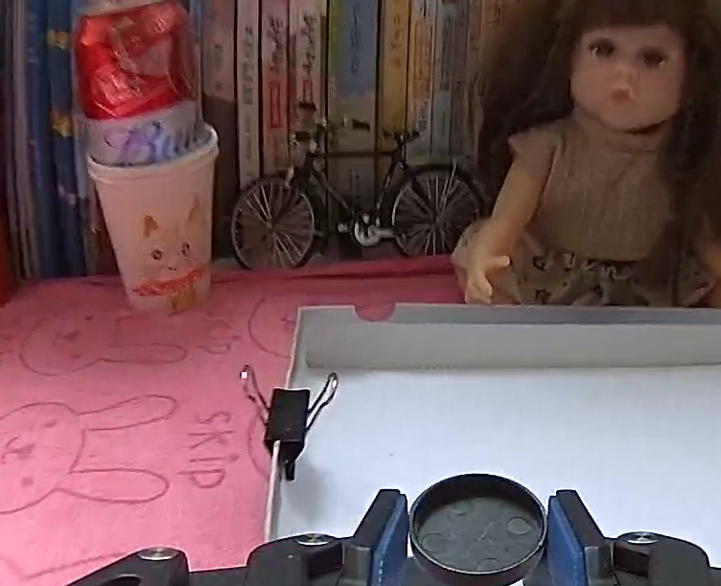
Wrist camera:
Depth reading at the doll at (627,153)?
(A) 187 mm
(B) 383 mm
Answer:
B
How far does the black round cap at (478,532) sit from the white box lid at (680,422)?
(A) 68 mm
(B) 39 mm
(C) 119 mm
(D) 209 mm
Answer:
D
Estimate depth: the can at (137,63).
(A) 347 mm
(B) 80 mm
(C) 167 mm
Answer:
A
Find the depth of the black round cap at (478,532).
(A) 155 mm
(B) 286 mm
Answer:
A
